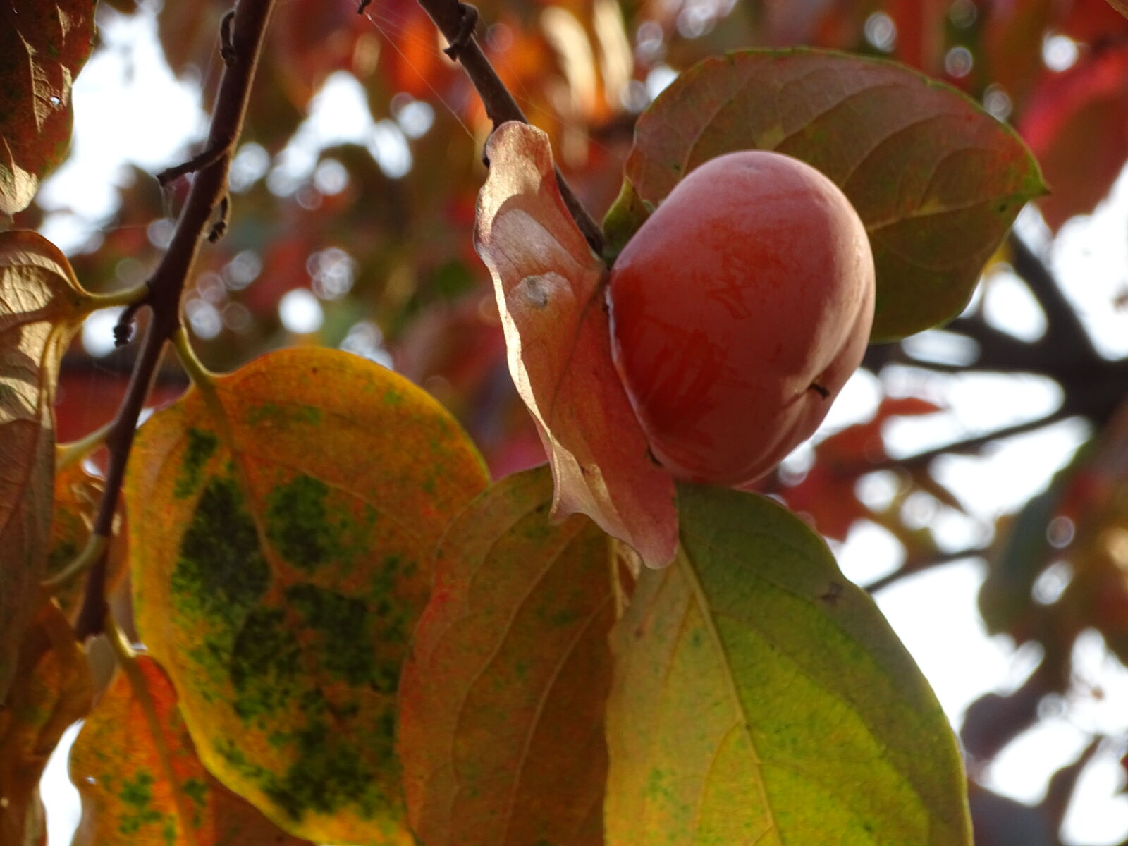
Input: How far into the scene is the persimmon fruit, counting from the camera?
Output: 33.0 cm
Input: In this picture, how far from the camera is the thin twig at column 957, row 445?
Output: 80.6 cm
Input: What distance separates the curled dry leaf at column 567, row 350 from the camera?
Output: 32.3 cm
